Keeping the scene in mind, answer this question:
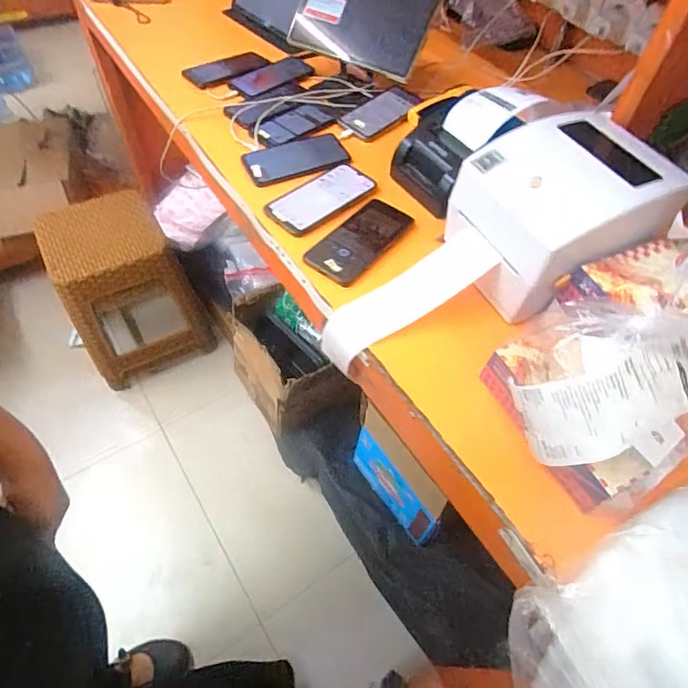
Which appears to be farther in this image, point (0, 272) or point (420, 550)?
point (0, 272)

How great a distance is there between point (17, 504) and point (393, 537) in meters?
0.866

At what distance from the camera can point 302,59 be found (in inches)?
37.72

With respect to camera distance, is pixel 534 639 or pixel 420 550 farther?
pixel 420 550

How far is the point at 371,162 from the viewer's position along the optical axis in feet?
2.662

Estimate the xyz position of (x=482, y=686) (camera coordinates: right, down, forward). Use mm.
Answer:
(280, 693, 934)

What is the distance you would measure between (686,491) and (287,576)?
1.006m

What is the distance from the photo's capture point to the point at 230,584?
3.893 feet

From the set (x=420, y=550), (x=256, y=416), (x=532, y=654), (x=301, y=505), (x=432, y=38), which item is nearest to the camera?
(x=532, y=654)

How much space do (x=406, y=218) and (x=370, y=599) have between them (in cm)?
91.2

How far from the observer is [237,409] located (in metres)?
1.432

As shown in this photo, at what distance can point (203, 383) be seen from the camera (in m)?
1.484

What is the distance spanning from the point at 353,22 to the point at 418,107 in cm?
22.1

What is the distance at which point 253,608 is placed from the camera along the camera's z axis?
1159mm

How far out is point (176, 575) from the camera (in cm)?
117.5

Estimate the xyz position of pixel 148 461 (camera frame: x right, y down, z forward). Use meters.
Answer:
(-0.568, 0.340, 1.371)

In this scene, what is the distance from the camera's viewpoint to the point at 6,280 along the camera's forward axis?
159.3cm

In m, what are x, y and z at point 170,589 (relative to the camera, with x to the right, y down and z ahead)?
(-0.424, 0.599, 1.152)

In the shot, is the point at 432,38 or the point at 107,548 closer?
the point at 432,38

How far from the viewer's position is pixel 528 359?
490 mm

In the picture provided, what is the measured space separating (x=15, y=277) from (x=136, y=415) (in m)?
0.658

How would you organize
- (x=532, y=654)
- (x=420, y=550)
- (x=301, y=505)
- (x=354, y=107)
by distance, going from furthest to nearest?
1. (x=301, y=505)
2. (x=420, y=550)
3. (x=354, y=107)
4. (x=532, y=654)

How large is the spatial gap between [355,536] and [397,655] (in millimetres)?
267
